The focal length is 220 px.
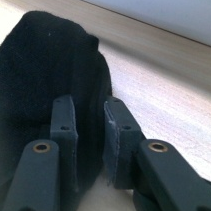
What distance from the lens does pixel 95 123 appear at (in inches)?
3.72

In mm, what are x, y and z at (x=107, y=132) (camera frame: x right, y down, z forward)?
(0, 11, 87)

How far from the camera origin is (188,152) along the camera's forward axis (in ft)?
0.366

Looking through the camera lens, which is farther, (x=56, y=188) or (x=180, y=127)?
(x=180, y=127)

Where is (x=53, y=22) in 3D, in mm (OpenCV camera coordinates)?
(-29, -46, 117)

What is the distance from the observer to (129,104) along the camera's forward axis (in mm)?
124

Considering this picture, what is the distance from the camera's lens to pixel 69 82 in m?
0.099

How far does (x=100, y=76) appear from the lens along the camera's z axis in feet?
0.355

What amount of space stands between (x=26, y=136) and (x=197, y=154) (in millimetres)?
80

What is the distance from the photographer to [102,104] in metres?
0.097

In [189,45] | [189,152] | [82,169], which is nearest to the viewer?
[82,169]

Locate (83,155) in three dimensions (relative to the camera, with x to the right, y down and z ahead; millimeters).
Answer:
(-9, 20, 89)

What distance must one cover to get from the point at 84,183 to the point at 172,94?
67 millimetres

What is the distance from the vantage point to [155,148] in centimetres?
7.3

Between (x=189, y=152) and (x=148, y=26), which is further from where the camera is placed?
(x=148, y=26)

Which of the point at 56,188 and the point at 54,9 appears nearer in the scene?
the point at 56,188

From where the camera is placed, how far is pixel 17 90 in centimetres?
10.0

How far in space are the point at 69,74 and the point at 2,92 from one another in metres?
0.035

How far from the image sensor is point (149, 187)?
2.67 inches

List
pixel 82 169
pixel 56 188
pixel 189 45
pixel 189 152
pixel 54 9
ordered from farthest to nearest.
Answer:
pixel 54 9 > pixel 189 45 > pixel 189 152 > pixel 82 169 > pixel 56 188

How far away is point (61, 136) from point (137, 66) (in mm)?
77

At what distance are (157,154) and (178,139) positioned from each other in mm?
50

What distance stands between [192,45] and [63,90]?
8.3cm
